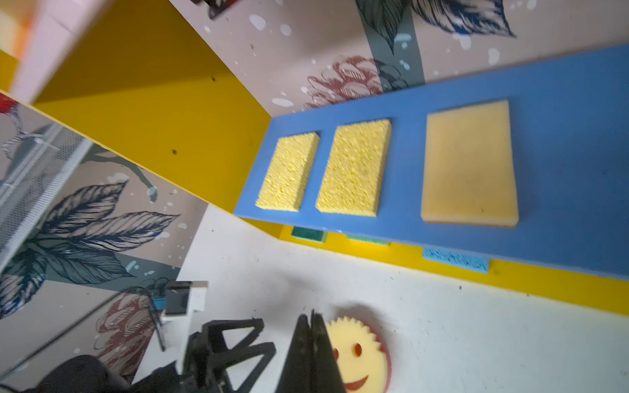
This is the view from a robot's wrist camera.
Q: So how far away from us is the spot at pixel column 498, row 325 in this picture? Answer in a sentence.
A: The spot at pixel column 498, row 325 appears at a camera distance of 0.287m.
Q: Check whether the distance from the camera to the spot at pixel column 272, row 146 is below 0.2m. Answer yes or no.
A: No.
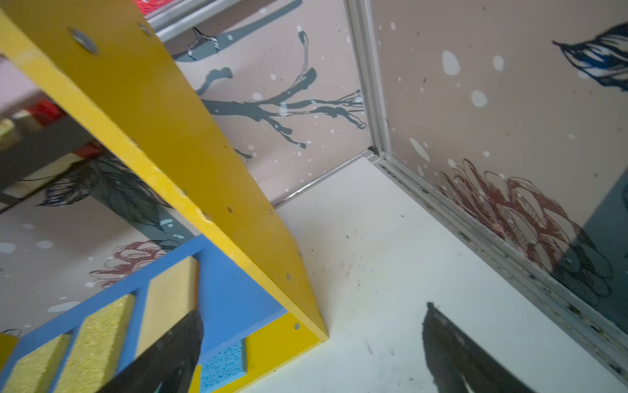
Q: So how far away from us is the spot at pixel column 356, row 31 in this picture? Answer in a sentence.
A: The spot at pixel column 356, row 31 appears at a camera distance of 0.460m.
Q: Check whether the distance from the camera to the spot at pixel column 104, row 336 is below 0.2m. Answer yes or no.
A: No.
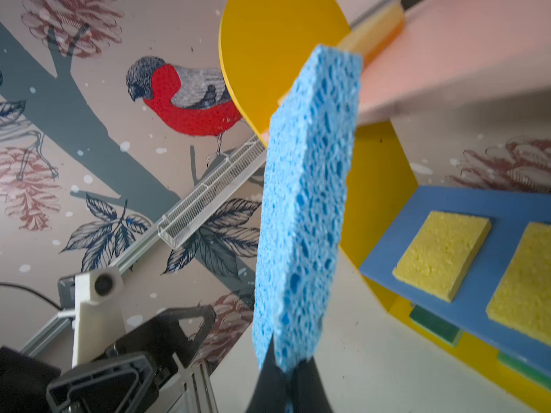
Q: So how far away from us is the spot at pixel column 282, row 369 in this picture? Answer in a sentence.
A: The spot at pixel column 282, row 369 appears at a camera distance of 0.071m.
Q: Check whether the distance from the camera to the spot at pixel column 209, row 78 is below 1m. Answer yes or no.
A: Yes.
